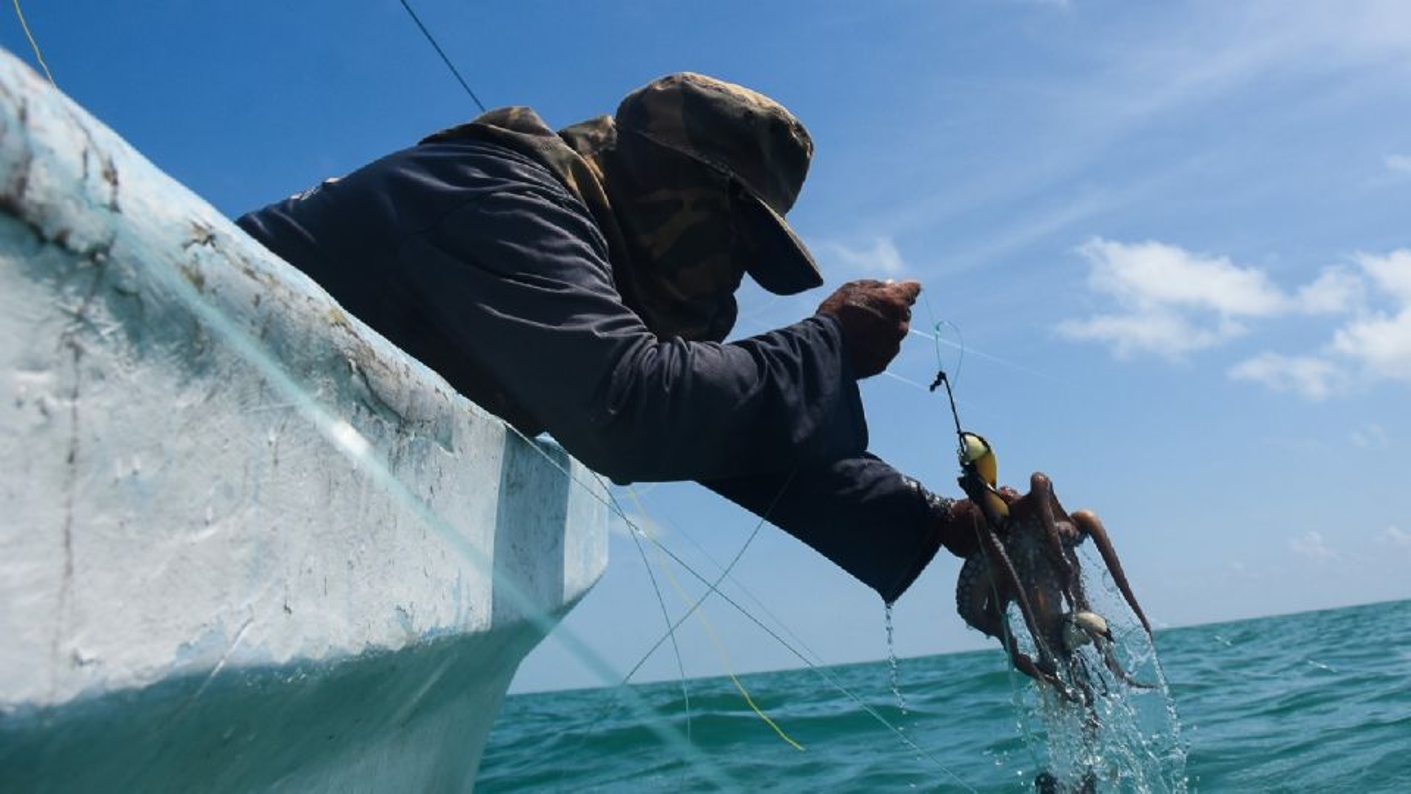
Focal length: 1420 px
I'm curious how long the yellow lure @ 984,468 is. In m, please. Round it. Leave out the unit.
0.1
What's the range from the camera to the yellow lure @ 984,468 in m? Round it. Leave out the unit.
1.5
